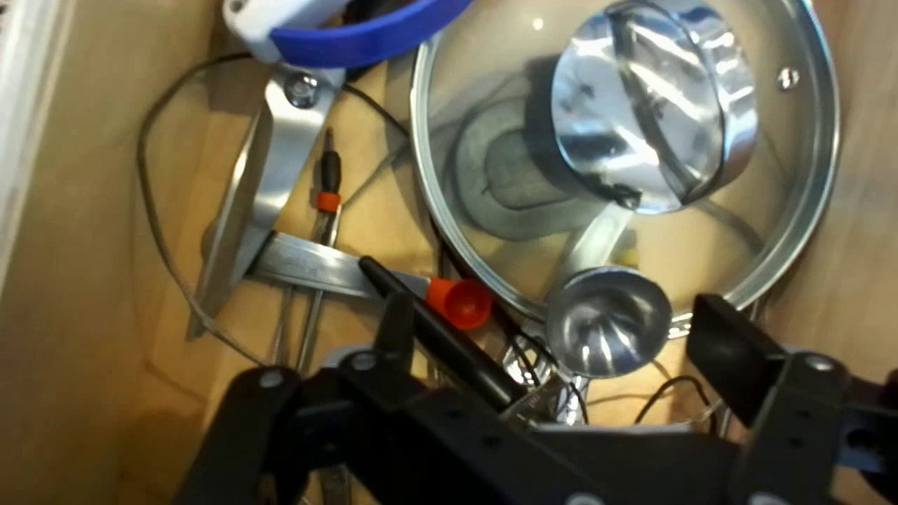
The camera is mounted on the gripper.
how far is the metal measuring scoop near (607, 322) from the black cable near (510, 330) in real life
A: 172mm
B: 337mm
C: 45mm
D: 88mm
C
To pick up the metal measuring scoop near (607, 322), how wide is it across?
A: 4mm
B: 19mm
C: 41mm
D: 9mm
C
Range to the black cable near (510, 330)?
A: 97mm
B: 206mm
B
